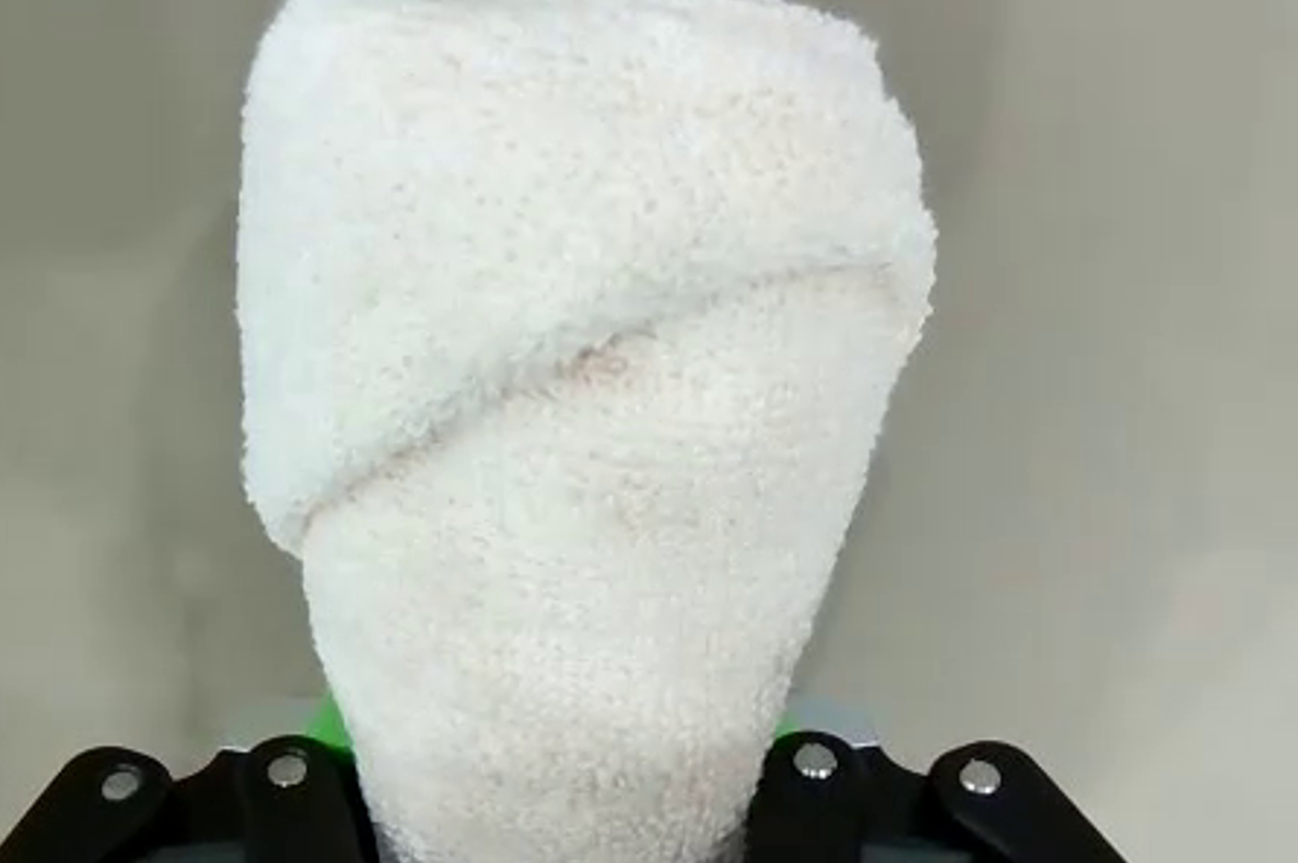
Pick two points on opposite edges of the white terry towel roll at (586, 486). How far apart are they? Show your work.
Real size ≈ 6.0 cm
Edge pixels: (247, 468), (852, 501)
Size in the image = √((852 - 247)² + (501 - 468)²) = 606 px
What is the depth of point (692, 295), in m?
0.089
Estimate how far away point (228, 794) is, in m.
0.105
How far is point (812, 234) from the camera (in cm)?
8.9
